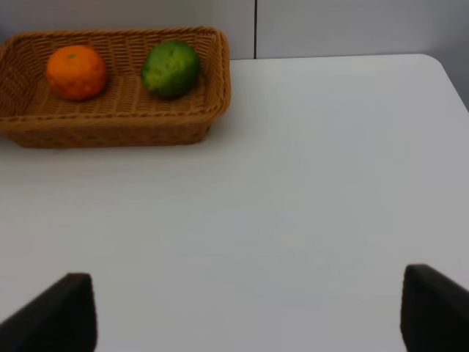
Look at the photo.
(1) Please say if the tan basket at [126, 116] is on the left or right of the tool. Use a full sentence.
Solution: The side of the gripper that the tan basket at [126, 116] is on is the left.
(2) How much further along its pointing direction must the tool tip go to reach the level of the tan basket at [126, 116]? (Unit: inches) Use a full sentence.
Solution: The tan basket at [126, 116] lies ahead of the gripper tips, along the gripper axis, by 15.0 inches.
